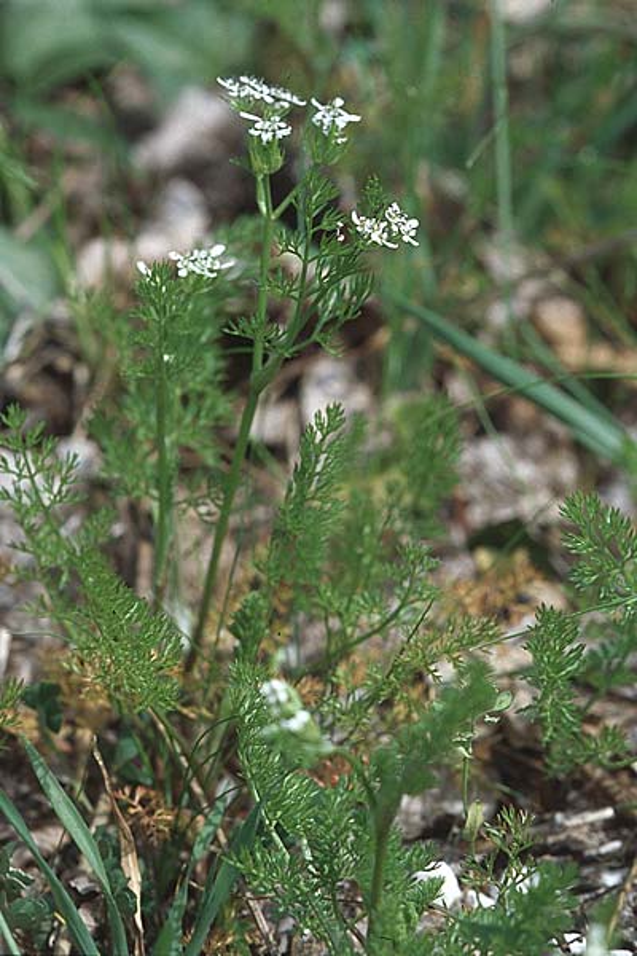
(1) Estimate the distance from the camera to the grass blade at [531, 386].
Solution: Its depth is about 39.7 cm.
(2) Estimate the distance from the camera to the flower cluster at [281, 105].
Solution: Its depth is about 32.0 cm.
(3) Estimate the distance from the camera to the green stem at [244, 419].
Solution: Its depth is about 33.9 cm.
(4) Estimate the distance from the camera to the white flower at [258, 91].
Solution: Its depth is about 31.9 cm.
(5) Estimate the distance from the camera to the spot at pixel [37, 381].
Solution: Its depth is about 50.2 cm.
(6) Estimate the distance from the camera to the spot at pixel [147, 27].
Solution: Its depth is about 59.4 cm.
